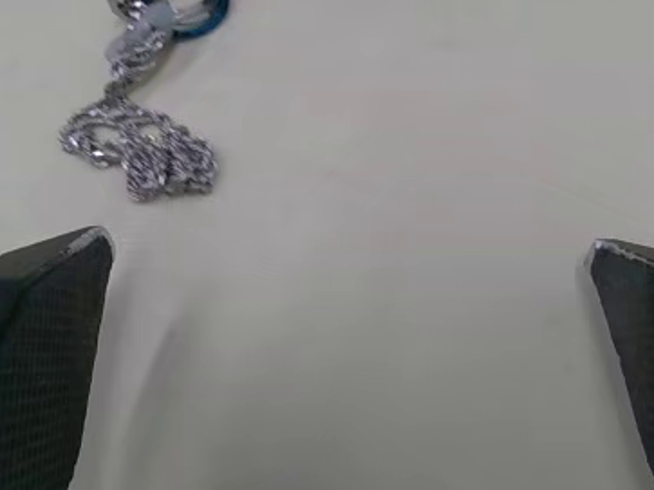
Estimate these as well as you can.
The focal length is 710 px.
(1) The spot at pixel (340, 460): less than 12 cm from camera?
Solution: yes
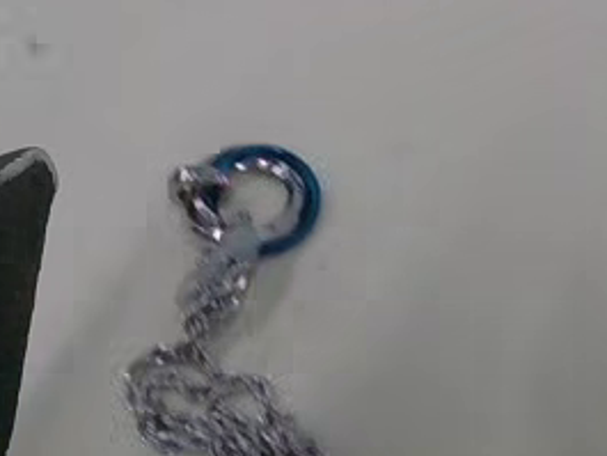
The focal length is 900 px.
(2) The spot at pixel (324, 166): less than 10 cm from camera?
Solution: no
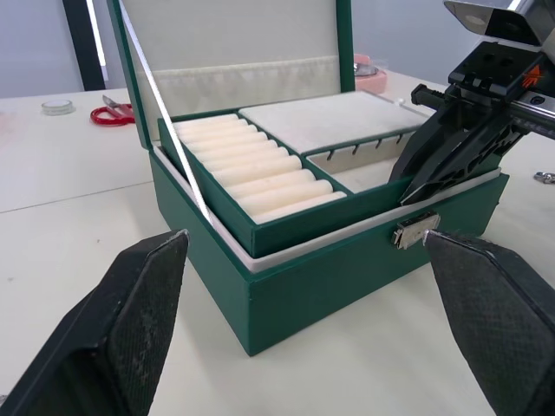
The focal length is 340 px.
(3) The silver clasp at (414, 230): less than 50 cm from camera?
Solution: yes
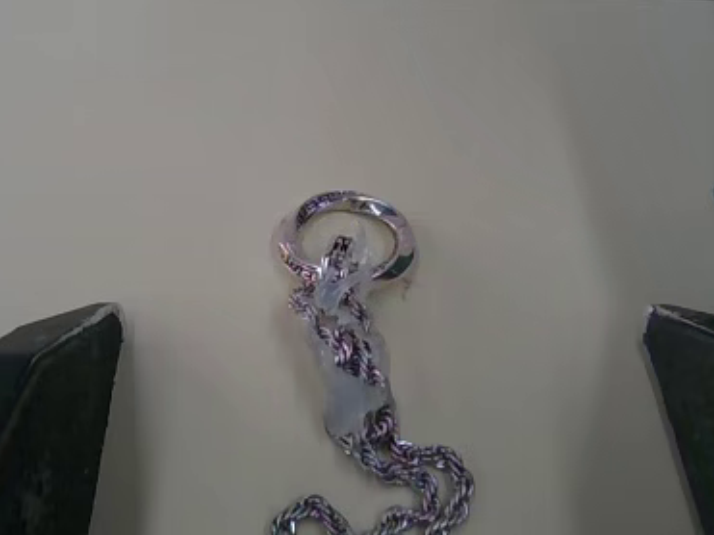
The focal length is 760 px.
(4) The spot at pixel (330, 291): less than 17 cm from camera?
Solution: yes
